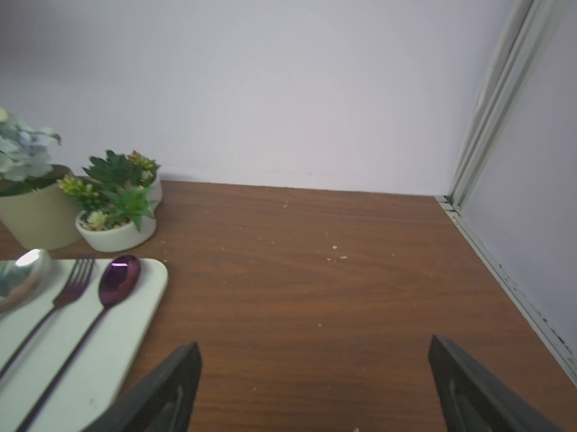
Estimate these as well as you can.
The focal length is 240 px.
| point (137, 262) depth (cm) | 29.1 |
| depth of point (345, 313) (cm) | 25.9 |
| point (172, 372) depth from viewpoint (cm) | 8.6 |
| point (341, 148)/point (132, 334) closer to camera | point (132, 334) |
